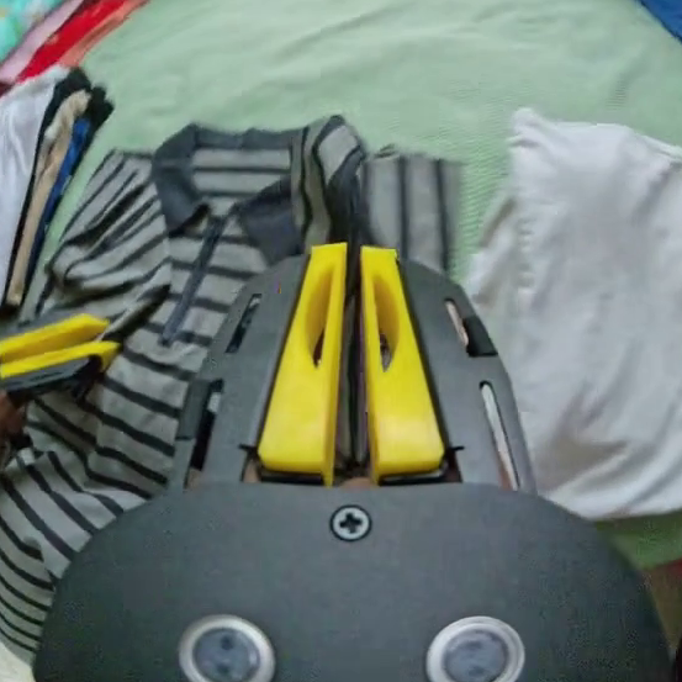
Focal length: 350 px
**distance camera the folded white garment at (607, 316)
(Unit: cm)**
21.1 centimetres.

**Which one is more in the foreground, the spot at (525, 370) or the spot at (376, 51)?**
The spot at (525, 370).

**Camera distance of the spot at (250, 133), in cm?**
35.6 centimetres.

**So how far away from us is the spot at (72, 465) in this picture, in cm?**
30.0 centimetres.

